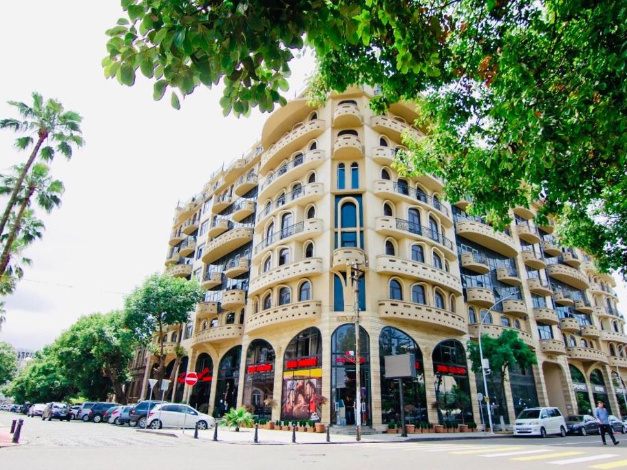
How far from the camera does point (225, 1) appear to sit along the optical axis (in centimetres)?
322

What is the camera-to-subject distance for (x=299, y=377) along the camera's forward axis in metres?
24.0

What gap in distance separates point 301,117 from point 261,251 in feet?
38.8

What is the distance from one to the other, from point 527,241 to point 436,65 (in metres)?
35.5

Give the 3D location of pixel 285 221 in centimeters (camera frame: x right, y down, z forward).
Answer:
(-208, -99, 2928)

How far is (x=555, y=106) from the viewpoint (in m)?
7.20

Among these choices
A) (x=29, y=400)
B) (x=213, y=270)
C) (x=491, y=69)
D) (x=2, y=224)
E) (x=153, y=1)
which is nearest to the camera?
(x=153, y=1)

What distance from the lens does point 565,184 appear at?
974 centimetres

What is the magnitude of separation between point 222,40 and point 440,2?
645 cm

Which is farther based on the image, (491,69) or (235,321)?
(235,321)

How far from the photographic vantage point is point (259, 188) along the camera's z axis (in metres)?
34.3

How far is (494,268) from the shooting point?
33.4 m

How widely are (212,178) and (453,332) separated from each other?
3212cm

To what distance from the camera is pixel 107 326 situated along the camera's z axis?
3611 centimetres

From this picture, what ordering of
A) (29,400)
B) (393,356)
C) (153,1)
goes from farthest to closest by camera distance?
1. (29,400)
2. (393,356)
3. (153,1)

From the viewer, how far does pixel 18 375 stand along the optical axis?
2569 inches

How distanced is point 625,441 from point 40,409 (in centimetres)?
4490

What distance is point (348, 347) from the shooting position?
2293 centimetres

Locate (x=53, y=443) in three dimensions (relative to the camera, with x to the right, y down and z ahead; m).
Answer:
(-8.60, 6.90, 12.84)

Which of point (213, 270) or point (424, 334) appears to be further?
point (213, 270)

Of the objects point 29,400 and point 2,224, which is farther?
point 29,400

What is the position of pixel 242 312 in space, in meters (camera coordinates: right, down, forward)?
(-5.78, 6.31, 31.52)

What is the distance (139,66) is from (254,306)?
26.8 meters
